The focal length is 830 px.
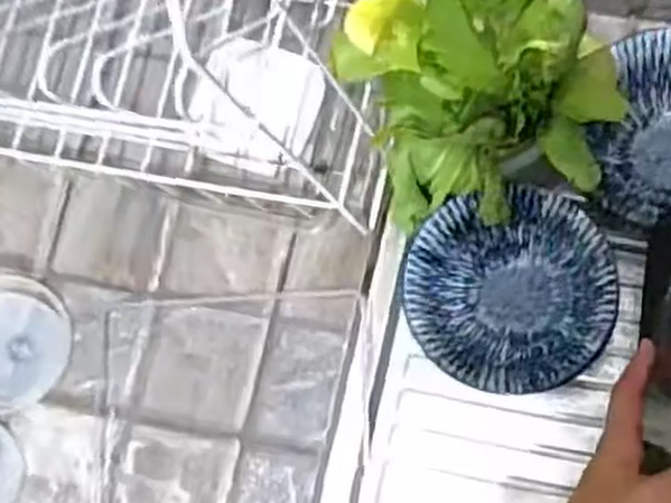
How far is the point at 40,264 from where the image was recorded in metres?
0.766

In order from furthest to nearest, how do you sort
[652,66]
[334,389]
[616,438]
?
[334,389] > [652,66] > [616,438]

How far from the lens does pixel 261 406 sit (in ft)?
2.247

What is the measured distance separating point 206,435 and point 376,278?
0.598 ft

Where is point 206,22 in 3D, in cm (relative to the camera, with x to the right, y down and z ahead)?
(-9.6, -18.2, 74.0)

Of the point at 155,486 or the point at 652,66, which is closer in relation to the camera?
the point at 652,66

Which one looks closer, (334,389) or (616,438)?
(616,438)

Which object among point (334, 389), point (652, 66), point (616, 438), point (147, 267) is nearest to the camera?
point (616, 438)

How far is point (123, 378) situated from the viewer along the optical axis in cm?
71.7

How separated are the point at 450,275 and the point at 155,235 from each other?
256mm

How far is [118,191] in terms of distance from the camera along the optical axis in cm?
74.4

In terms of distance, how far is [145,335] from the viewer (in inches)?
28.44

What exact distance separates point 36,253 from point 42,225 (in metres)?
0.025

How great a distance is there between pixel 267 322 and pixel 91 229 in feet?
0.561

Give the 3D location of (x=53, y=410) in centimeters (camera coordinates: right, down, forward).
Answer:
(-21.8, 13.0, 72.9)

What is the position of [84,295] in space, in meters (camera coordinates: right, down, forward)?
(-0.196, 0.039, 0.749)

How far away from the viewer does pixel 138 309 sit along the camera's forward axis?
2.399 feet

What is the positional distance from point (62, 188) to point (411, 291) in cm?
34.2

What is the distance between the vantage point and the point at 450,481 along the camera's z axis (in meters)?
0.624

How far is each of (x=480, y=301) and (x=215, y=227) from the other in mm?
231

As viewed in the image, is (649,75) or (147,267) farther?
(147,267)

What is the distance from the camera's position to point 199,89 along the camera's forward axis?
0.742 meters

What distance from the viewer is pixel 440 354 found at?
0.577 metres
